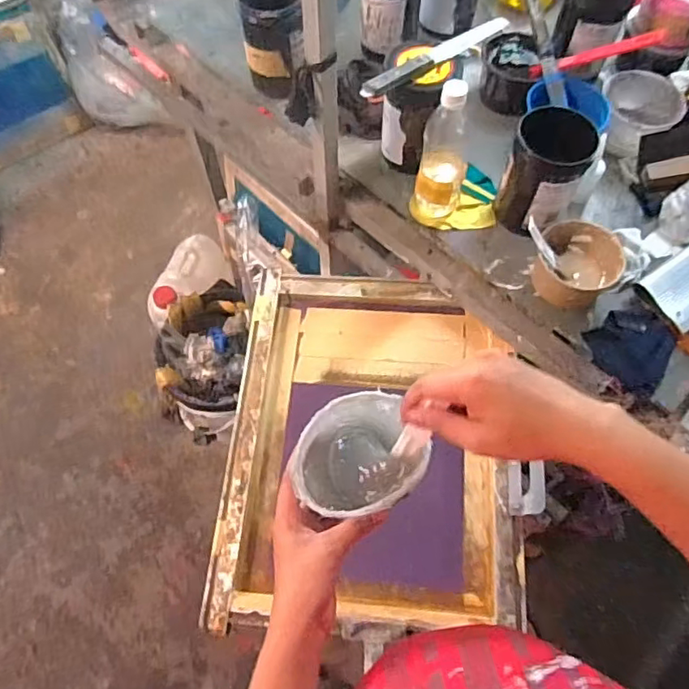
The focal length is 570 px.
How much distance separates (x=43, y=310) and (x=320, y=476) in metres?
1.472

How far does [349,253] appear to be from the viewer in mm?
990

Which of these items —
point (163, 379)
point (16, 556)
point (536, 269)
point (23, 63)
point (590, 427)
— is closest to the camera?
point (590, 427)

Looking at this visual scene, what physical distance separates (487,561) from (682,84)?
0.774m

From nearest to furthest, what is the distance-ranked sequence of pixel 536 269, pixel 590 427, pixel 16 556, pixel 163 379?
pixel 590 427 < pixel 536 269 < pixel 163 379 < pixel 16 556

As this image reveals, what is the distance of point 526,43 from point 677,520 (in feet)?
2.671

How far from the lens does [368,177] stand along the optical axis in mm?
918

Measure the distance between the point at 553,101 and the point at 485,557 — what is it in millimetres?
691

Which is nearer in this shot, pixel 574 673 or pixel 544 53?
pixel 574 673

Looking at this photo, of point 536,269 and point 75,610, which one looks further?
point 75,610

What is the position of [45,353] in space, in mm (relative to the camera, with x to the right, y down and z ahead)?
(-848, 24, 1634)

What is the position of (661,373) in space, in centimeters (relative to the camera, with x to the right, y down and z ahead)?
(41.3, 3.7, 73.0)

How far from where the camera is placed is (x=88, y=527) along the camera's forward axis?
1.447m

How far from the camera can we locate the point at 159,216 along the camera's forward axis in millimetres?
1872

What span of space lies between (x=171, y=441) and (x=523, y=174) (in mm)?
1143

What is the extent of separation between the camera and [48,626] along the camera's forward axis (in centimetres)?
134.2

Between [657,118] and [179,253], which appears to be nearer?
[657,118]

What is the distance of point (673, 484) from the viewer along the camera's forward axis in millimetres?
395

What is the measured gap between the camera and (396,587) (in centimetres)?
78.0

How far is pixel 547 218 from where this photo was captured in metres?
0.795

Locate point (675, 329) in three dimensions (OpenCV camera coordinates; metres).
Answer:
(0.444, -0.020, 0.750)

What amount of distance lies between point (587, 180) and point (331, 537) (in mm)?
638

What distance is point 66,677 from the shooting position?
4.235 feet
